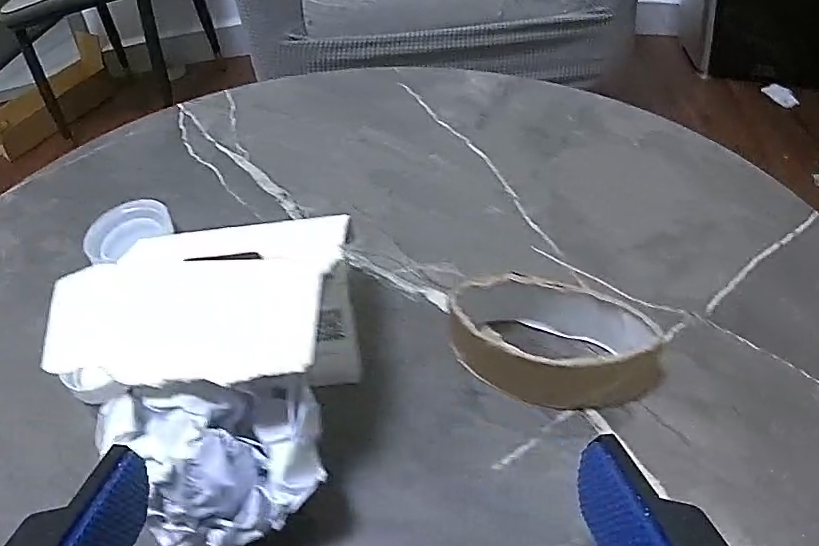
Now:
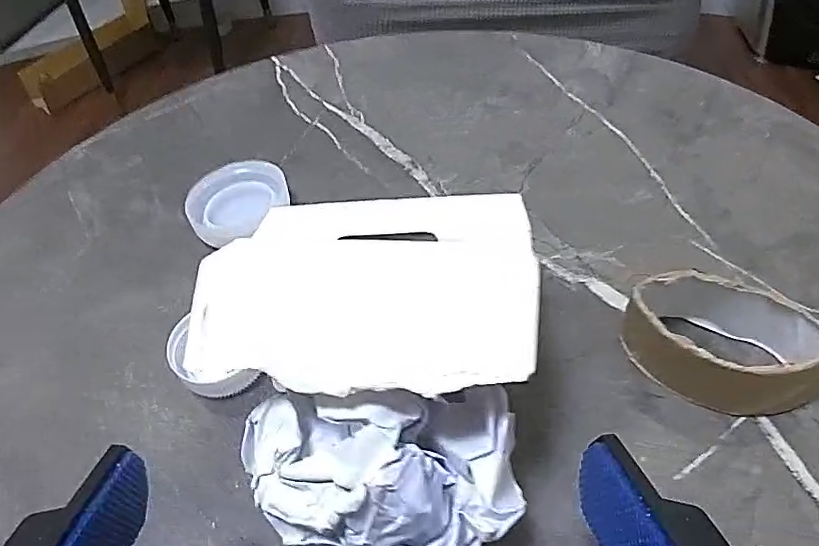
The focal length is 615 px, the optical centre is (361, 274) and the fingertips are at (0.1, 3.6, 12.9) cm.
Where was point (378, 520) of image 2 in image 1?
[187, 491]
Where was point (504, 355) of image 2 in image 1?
[286, 350]
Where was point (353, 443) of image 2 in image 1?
[167, 425]
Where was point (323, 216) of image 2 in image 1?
[177, 242]
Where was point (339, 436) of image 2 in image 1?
[160, 421]
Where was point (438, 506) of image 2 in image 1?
[244, 482]
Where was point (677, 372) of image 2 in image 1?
[494, 369]
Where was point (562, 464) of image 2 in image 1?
[394, 455]
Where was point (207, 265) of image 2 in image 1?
[62, 283]
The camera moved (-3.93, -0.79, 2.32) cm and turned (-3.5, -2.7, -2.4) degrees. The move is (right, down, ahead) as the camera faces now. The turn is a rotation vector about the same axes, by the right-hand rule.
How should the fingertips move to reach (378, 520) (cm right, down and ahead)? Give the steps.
Same point in image 1: (187, 491)
Lens distortion: too large to triangulate
Depth: about 11.5 cm
Right of the camera: about 0.3 cm
Down from the camera: about 4.9 cm
Offset = (right, down, depth) - fingertips = (0.3, 4.9, 11.5) - (0.1, 3.6, 12.9) = (0.2, 1.3, -1.4) cm
Would closing now pinch that exact spot? yes
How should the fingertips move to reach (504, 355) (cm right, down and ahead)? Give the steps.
Same point in image 1: (286, 350)
Lens distortion: small
With the camera's turn undone = (286, 350) rotated by (3.5, 2.7, 2.4) degrees = (313, 309)
Parallax in x = 313 - 504 = -191 px
Pixels from centre = 313 - 361 = -48 px
Depth = (focal length * move right - pixels from centre * move ahead) / parallax = (615 * (-3.93) - (-48) * 2.32) / (-191) = (-2416.95 - (-111.36)) / (-191) = -2305.59 / (-191) = 12.1 cm
Right of the camera = (x - centre x) * depth / focal length = (504 - 361) * 12.1 / 615 = 2.8 cm
Down from the camera = (y - centre y) * depth / focal length = (355 - 274) * 12.1 / 615 = 1.6 cm
Offset = (right, down, depth) - fingertips = (2.8, 1.6, 12.1) - (0.1, 3.6, 12.9) = (2.7, -2.0, -0.8) cm
Would closing now pinch that exact spot? no
